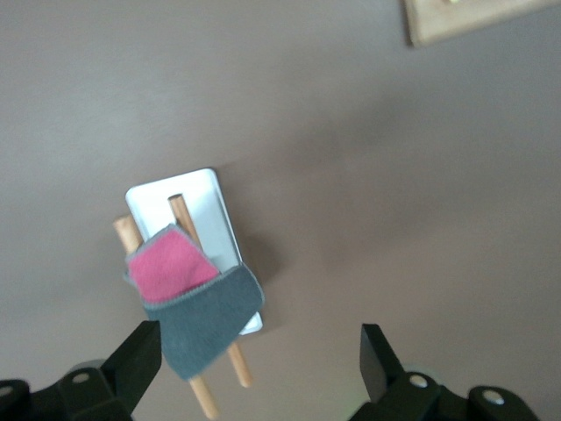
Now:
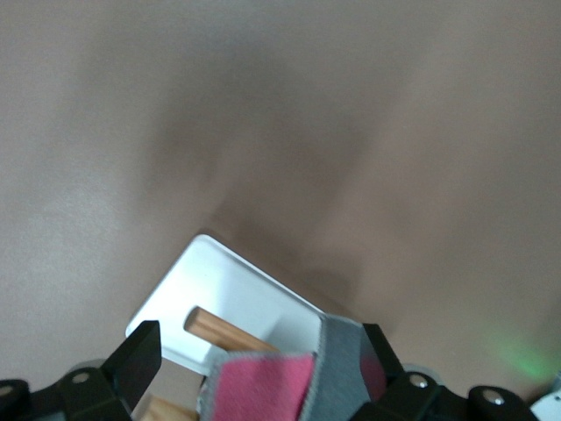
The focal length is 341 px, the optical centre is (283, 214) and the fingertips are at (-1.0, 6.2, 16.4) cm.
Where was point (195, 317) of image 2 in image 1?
[177, 196]
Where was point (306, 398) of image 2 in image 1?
[198, 287]
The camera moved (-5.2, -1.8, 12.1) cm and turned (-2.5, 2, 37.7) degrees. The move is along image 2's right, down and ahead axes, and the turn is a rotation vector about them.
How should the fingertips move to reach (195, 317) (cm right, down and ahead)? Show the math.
Match in image 1: (177, 196)
Lens distortion: small
Without the rotation = (177, 196) rotated by (2.5, -2, -37.7) degrees = (171, 255)
Parallax in y = 255 − 317 = -62 px
Pixels from centre = 255 − 214 = 41 px
Depth = (focal length × move down − pixels from centre × move ahead) / parallax = (341 × (-1.8) − 41 × 12.1) / (-62) = (-613.8 − 496.1) / (-62) = -1109.9 / (-62) = 17.9 cm
Right of the camera = (x − centre x) × depth / focal length = (195 − 283) × 17.9 / 341 = -4.6 cm
Down from the camera = (y − centre y) × depth / focal length = (317 − 214) × 17.9 / 341 = 5.4 cm
Offset = (right, down, depth) − fingertips = (-4.6, 5.4, 17.9) − (-1.0, 6.2, 16.4) = (-3.6, -0.8, 1.5) cm
Is that point where the fingertips would close? no
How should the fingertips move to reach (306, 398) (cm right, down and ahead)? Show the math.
Match in image 1: (198, 287)
Lens distortion: small
Without the rotation = (198, 287) rotated by (2.5, -2, -37.7) degrees = (245, 313)
Parallax in y = 313 − 398 = -85 px
Pixels from centre = 313 − 214 = 99 px
Depth = (focal length × move down − pixels from centre × move ahead) / parallax = (341 × (-1.8) − 99 × 12.1) / (-85) = (-613.8 − 1197.9) / (-85) = -1811.7 / (-85) = 21.3 cm
Right of the camera = (x − centre x) × depth / focal length = (306 − 283) × 21.3 / 341 = 1.4 cm
Down from the camera = (y − centre y) × depth / focal length = (398 − 214) × 21.3 / 341 = 11.5 cm
Offset = (right, down, depth) − fingertips = (1.4, 11.5, 21.3) − (-1.0, 6.2, 16.4) = (2.4, 5.3, 4.9) cm
Is that point where the fingertips would close? no
